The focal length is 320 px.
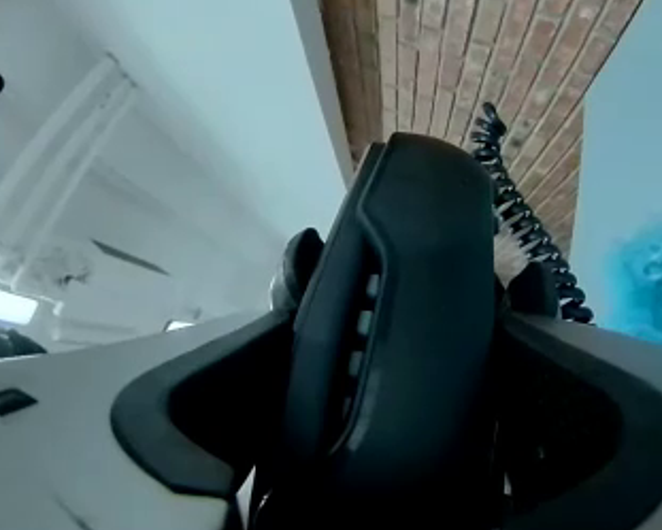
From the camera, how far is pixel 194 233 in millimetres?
3333

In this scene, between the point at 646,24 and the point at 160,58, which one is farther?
the point at 160,58

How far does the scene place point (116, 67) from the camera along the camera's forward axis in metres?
1.419

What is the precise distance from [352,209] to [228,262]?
4.275 metres

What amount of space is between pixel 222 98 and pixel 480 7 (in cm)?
103.4

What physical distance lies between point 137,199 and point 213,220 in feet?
3.365

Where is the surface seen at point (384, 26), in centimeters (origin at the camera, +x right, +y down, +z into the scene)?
(11.3, -55.9, 61.5)

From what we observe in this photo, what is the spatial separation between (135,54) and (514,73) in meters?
1.563

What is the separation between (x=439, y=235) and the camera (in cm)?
9.7

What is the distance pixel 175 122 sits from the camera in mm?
1842

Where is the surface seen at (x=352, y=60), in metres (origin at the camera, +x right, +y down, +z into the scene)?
(0.045, -0.571, 0.787)

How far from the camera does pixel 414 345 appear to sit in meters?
0.093

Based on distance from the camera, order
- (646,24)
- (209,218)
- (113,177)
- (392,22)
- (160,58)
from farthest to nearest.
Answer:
1. (209,218)
2. (113,177)
3. (160,58)
4. (392,22)
5. (646,24)

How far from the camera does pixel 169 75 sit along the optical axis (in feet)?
3.938

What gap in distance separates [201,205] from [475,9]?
3.167 m

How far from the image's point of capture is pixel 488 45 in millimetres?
522

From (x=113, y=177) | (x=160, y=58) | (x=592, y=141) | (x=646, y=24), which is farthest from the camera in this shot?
(x=113, y=177)

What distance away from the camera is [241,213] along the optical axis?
3886 mm

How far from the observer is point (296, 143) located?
121.7cm

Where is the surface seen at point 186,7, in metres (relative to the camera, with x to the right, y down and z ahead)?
(-0.448, -0.672, 0.690)

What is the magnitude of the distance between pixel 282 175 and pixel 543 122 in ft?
4.479

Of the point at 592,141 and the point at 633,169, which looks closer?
the point at 633,169

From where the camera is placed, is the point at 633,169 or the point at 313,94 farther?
the point at 313,94
